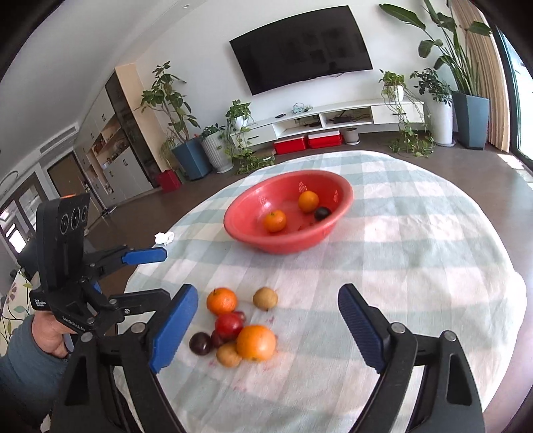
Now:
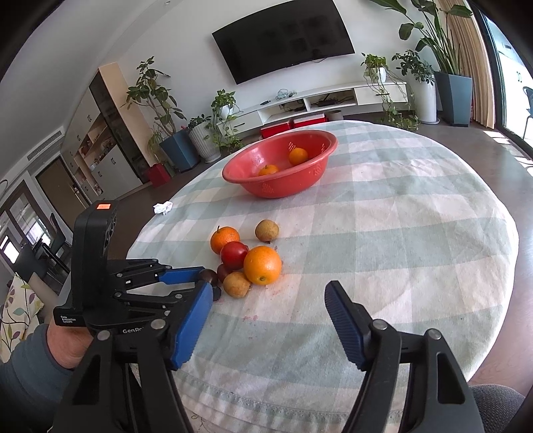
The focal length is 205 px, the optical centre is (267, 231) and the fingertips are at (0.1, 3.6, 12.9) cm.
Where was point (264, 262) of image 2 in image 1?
[257, 345]
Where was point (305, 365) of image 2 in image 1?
out of view
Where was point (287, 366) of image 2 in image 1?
out of view
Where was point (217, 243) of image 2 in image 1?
[213, 307]
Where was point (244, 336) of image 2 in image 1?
[232, 405]
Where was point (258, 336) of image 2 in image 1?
[245, 408]
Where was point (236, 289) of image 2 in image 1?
[228, 362]
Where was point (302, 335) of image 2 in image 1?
[286, 416]
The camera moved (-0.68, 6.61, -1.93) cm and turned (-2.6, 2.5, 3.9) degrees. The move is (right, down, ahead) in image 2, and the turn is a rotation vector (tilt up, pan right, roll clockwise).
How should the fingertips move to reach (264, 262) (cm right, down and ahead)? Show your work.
Match in image 1: (257, 345)
Lens distortion: too large to triangulate
Depth ≈ 18.4 cm
Right of the camera = (x - centre x) * depth / focal length = (264 - 267) * 18.4 / 205 = -0.3 cm
Down from the camera = (y - centre y) * depth / focal length = (262 - 231) * 18.4 / 205 = 2.8 cm
From the fingertips = (right, down, depth) - fingertips = (-0.3, 2.8, 18.4) - (0.1, 3.6, 12.9) = (-0.4, -0.8, 5.5) cm
Between the fingers? no
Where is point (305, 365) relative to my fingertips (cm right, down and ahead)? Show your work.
Match in image 1: out of view, so can't triangulate
Depth ≈ 12.6 cm
Right of the camera ≈ 2.8 cm
Down from the camera ≈ 9.9 cm
From the fingertips = (right, down, depth) - fingertips = (2.8, 9.9, 12.6) - (0.1, 3.6, 12.9) = (2.7, 6.3, -0.3) cm
Between the fingers? no
